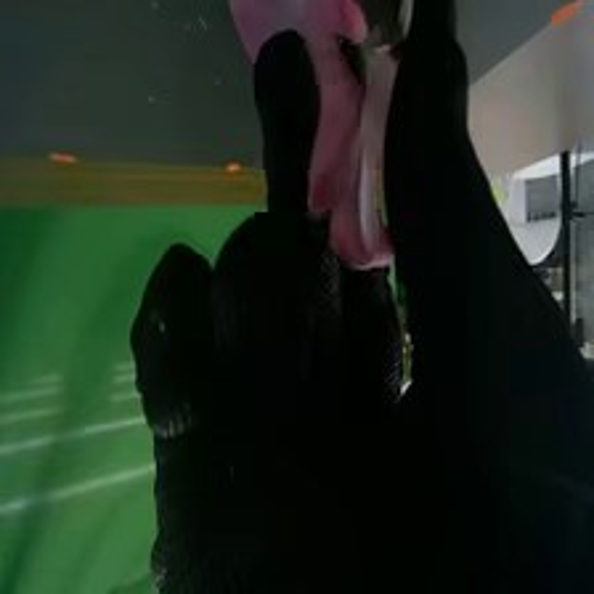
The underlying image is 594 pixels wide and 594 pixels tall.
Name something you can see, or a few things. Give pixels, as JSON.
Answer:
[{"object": "pink flower", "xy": [338, 133]}]

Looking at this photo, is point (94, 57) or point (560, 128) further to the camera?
point (560, 128)

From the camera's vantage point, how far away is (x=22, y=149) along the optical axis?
24.0 centimetres

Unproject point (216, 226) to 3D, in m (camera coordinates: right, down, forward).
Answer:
(-0.128, -0.059, 0.457)

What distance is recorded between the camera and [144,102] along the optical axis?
204mm

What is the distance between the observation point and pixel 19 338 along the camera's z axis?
1.209 feet

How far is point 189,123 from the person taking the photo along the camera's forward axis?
0.232 metres

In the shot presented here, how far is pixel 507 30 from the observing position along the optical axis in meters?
0.172

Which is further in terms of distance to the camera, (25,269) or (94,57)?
(25,269)

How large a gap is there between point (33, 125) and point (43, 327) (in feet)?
0.762

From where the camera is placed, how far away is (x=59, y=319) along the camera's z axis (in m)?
0.384

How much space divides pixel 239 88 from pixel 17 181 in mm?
252

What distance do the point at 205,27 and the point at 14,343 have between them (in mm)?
385

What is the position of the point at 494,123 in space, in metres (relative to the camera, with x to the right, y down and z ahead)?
(0.184, -0.091, 0.281)

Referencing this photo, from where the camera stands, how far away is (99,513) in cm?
42.4

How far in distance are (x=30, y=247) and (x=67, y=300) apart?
5.1 cm

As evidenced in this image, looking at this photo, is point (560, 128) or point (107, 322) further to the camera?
point (107, 322)

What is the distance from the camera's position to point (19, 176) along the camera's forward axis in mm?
280
